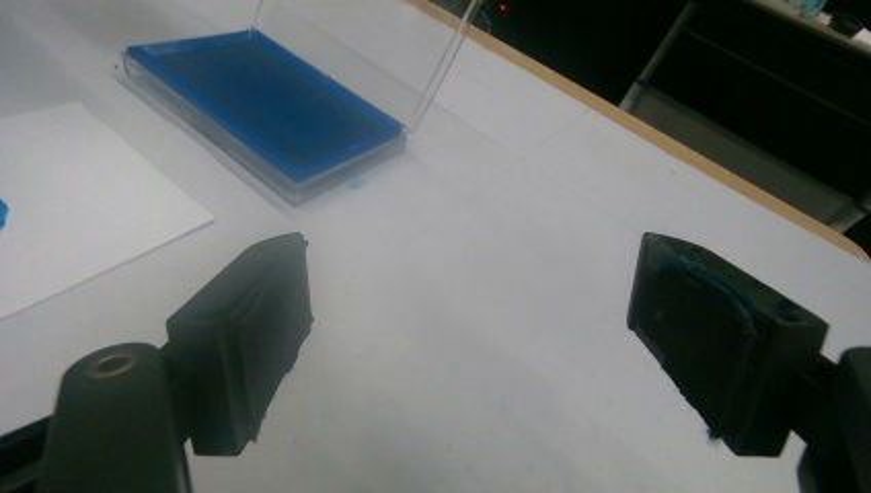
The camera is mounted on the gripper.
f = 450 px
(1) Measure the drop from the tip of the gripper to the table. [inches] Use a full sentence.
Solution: To bring its tips level with the table, the hand must descend 2.8 in.
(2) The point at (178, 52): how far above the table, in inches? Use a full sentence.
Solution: Measured up from the table, the point at (178, 52) is at 0.6 in.
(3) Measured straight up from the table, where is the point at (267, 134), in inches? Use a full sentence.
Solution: Relative to the table, the height of the point at (267, 134) is 0.6 in.
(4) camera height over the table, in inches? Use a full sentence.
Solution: The lens's height over the table is 5.9 in.
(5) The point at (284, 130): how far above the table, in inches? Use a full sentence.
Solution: The point at (284, 130) is 0.6 in above the table.
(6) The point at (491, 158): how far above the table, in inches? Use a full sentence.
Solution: Relative to the table, the height of the point at (491, 158) is 0.0 in.
